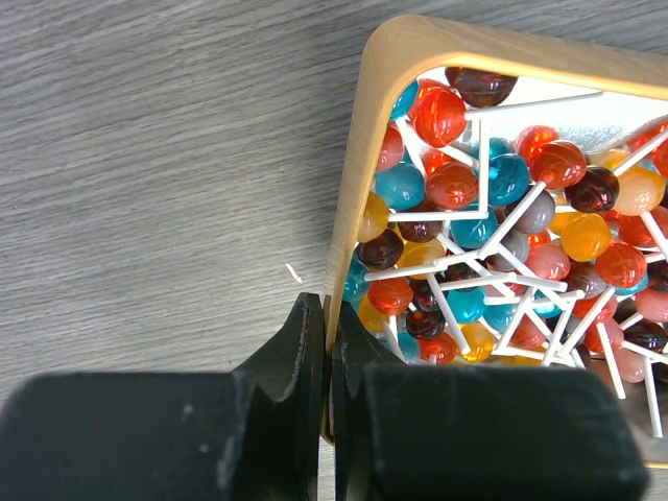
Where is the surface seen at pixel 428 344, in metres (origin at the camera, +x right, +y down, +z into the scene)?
(0.034, 0.034, 0.149)

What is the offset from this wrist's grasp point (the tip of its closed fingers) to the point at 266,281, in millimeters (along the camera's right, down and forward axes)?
(-27, -6, 30)

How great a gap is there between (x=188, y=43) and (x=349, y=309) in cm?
10.5

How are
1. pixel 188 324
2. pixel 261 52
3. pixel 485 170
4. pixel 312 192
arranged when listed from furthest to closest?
pixel 188 324 > pixel 312 192 > pixel 261 52 > pixel 485 170

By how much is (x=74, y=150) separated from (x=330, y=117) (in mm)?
98

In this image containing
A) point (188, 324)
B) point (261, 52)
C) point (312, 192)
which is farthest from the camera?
point (188, 324)

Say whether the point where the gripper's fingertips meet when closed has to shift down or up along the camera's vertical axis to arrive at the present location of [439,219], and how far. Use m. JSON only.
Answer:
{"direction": "up", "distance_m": 0.028}

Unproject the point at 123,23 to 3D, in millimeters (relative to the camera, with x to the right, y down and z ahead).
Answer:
(-71, -77, 137)

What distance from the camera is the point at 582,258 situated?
0.13m

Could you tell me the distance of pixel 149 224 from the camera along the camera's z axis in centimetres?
16.8

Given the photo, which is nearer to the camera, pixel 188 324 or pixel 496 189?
pixel 496 189

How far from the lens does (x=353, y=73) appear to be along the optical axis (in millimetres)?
143

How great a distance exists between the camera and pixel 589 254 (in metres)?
0.13

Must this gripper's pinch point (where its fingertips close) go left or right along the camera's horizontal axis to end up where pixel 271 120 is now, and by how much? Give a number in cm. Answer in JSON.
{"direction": "left", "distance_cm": 2.0}

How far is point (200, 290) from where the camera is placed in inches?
7.16

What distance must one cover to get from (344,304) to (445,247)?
3.8cm

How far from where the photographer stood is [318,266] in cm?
17.7

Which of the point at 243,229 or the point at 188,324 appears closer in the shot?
the point at 243,229

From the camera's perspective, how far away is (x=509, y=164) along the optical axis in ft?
0.39

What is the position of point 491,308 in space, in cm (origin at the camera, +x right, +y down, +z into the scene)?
(5.5, 2.0, 14.5)

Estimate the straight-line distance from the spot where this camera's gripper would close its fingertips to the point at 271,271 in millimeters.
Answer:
38

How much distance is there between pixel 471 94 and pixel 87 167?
142 mm

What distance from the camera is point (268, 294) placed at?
0.18m

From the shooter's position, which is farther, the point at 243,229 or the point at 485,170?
the point at 243,229

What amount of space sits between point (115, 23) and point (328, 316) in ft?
0.40

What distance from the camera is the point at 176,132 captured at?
0.15m

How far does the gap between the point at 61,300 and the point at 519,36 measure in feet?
0.68
